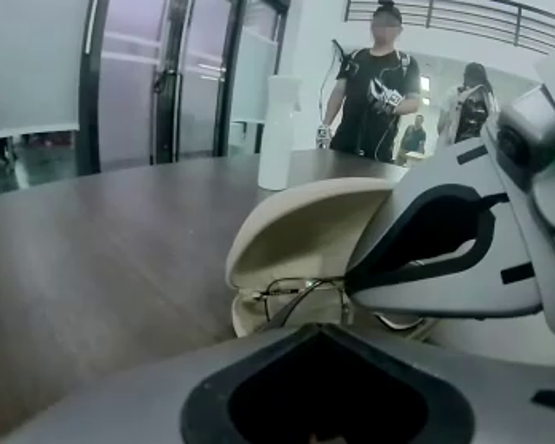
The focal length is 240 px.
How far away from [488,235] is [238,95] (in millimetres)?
3278

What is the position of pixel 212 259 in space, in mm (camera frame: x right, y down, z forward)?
(-62, 36, 231)

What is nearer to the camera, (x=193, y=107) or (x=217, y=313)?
(x=217, y=313)

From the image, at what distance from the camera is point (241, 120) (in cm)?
309.6

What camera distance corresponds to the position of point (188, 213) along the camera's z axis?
314mm

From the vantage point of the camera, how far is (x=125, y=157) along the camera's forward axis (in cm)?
214.4

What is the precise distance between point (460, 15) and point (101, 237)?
4755mm

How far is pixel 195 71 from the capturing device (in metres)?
2.29

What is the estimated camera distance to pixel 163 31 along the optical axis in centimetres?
184.2

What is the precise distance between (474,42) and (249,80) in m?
3.42

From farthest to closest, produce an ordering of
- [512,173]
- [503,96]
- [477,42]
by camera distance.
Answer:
1. [503,96]
2. [477,42]
3. [512,173]

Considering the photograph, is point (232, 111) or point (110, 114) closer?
point (110, 114)

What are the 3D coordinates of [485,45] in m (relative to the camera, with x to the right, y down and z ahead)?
(3.003, -2.620, 2.235)

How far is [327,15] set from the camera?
2968 millimetres

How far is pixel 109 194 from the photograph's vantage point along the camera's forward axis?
329 millimetres

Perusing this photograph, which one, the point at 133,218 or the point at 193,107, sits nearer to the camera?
the point at 133,218

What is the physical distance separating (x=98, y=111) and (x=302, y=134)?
2.79 metres

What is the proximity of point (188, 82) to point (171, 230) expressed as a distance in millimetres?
2644

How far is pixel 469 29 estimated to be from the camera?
2.29 metres

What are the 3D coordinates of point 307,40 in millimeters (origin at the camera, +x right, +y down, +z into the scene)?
(351, -2587, 2906)

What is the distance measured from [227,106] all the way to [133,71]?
115.3 cm

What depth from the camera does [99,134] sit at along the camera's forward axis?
1856mm

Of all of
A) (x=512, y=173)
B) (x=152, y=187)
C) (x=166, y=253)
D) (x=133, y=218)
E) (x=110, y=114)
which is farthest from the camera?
(x=110, y=114)
